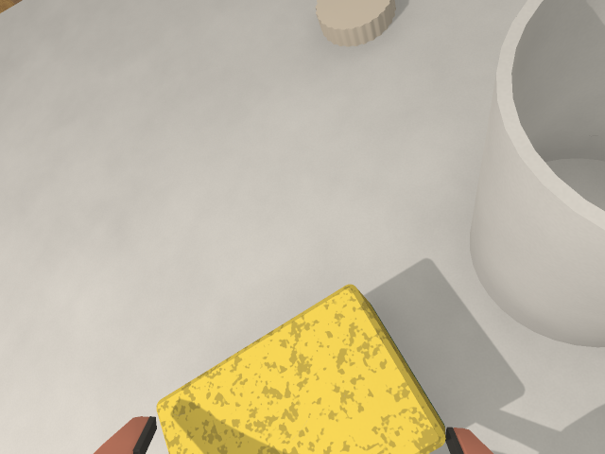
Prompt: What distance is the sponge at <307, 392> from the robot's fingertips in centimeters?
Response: 1.4 cm.

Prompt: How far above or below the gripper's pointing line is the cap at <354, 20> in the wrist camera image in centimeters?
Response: Up 15.3 cm.

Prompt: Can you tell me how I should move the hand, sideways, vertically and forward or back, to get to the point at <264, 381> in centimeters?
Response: Left 1.3 cm; up 1.4 cm; forward 0.7 cm.

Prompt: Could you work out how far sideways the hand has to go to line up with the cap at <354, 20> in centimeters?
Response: Right 2.7 cm.

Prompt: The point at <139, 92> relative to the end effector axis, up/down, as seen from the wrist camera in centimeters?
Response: Up 11.5 cm.

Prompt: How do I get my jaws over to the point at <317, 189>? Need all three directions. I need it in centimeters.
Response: Right 0.7 cm; up 6.5 cm; forward 9.4 cm.

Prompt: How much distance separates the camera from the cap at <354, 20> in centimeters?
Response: 23.1 cm.

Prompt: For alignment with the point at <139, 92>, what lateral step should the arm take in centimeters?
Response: Left 11.9 cm.

